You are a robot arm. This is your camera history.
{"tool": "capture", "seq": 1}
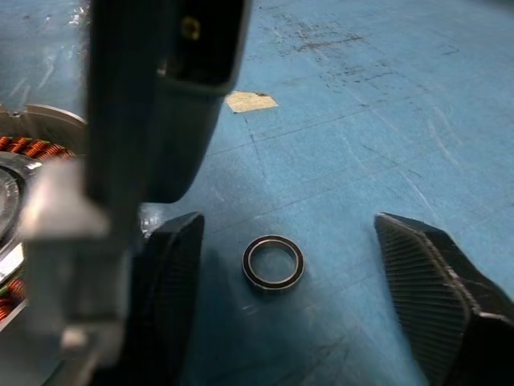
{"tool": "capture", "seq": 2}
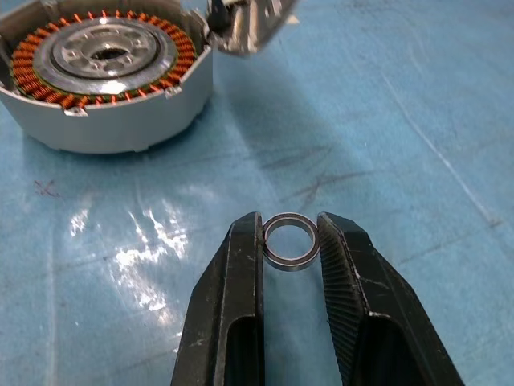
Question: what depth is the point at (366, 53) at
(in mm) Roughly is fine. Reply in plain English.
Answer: In this image, the depth of the point at (366, 53) is roughly 210 mm.

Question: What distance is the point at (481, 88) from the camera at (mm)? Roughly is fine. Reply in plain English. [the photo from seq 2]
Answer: Judging by eye, the point at (481, 88) is 199 mm from the camera.

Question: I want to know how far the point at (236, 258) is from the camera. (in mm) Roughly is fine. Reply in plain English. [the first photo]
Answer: The depth of the point at (236, 258) is 108 mm.

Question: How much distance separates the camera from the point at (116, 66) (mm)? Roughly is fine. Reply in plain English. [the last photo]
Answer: The depth of the point at (116, 66) is 136 mm.

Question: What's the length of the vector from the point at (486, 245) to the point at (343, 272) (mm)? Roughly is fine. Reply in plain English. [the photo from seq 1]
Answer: The distance separating the point at (486, 245) and the point at (343, 272) is roughly 55 mm.

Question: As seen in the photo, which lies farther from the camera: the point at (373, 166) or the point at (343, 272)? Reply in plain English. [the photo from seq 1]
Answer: As for the point at (373, 166) and the point at (343, 272), the farther away is the point at (373, 166).

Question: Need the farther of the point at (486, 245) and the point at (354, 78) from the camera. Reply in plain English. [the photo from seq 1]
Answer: Of the point at (486, 245) and the point at (354, 78), the more distant from the viewpoint is the point at (354, 78).

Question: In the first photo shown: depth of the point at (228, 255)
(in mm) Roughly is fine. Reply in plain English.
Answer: Along the camera's viewing axis, the point at (228, 255) is 108 mm out.

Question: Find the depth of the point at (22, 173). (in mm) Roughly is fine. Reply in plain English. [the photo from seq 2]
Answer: Looking through the camera, the point at (22, 173) is about 134 mm away.

